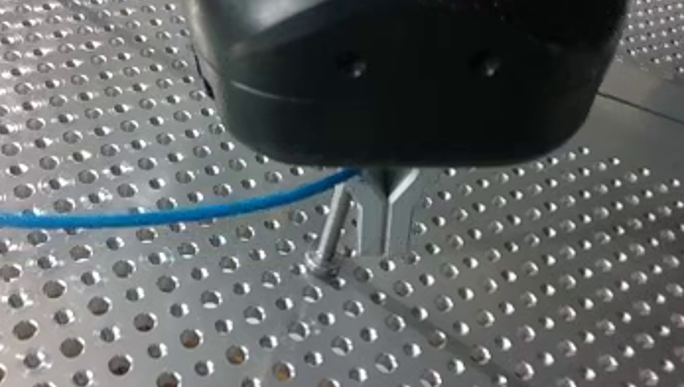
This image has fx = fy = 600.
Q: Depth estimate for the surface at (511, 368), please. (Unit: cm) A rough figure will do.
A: 26 centimeters
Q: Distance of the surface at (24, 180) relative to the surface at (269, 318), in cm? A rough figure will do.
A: 13 centimeters
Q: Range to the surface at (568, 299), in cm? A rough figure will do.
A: 30 centimeters
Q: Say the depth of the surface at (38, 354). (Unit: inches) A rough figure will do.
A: 9 inches
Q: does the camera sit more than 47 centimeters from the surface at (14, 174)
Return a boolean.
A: False
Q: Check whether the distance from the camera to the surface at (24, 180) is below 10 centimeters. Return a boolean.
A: False
